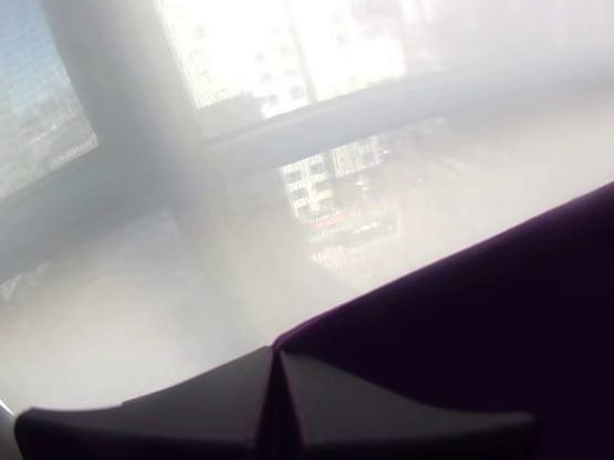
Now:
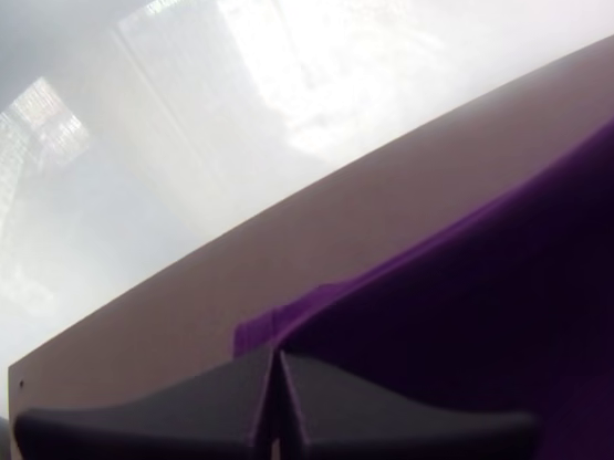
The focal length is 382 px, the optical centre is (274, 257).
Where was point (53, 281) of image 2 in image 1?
[152, 348]
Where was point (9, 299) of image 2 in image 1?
[111, 353]
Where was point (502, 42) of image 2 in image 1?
[491, 218]
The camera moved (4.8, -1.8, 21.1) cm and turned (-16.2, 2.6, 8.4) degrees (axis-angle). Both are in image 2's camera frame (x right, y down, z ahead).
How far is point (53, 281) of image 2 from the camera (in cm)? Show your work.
Same point in image 1: (152, 348)
Lens distortion: too large to triangulate
Depth by eye ≈ 41.1 cm
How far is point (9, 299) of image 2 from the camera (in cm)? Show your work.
Same point in image 1: (111, 353)
Lens distortion: too large to triangulate
Depth by eye ≈ 40.5 cm
